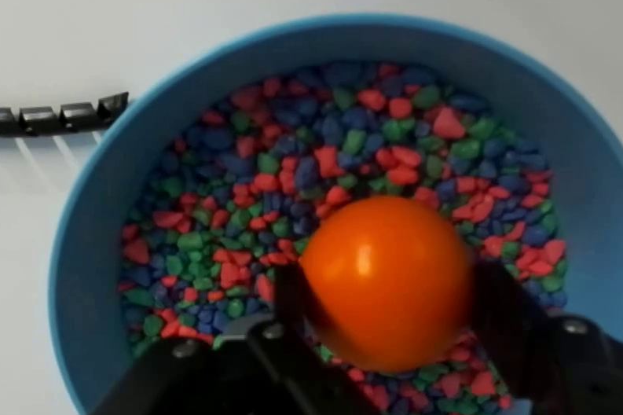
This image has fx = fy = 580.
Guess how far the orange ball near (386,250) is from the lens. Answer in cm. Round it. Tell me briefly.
From the viewpoint of this photo, the orange ball near (386,250) is 15 centimetres away.
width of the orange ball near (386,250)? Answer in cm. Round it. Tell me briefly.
From the image, the width of the orange ball near (386,250) is estimated at 5 centimetres.
